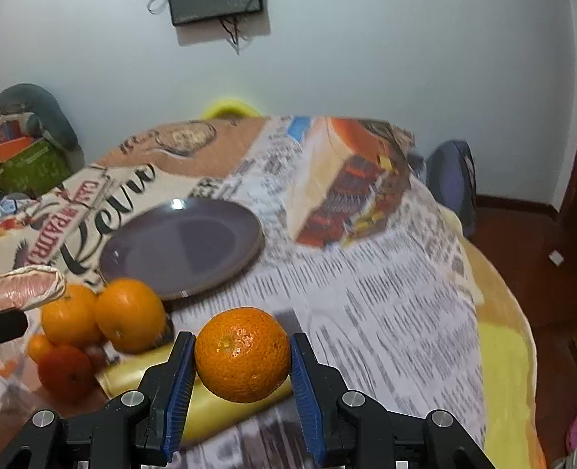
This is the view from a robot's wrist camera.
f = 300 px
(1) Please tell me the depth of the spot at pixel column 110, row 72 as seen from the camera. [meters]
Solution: 1.153
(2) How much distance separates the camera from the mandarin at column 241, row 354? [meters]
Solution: 0.093
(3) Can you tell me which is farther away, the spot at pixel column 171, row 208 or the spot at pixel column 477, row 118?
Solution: spot at pixel column 477, row 118
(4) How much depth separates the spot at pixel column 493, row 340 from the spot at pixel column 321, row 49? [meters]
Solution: 0.912
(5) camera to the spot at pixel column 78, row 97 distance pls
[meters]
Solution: 1.200
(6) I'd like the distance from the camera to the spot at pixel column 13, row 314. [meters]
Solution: 0.109
